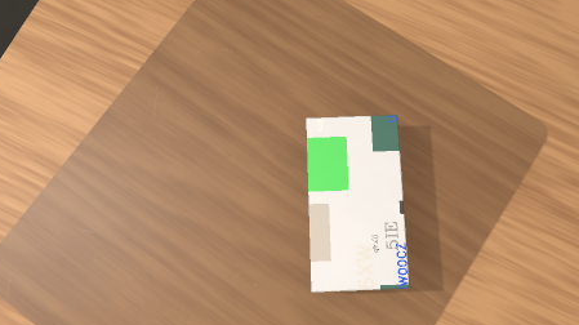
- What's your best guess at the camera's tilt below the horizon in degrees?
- Roughly 78 degrees.
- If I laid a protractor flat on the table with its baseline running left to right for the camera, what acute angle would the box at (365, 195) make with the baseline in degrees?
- Roughly 89 degrees.
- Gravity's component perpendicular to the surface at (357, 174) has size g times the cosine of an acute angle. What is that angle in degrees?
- Roughly 0 degrees.
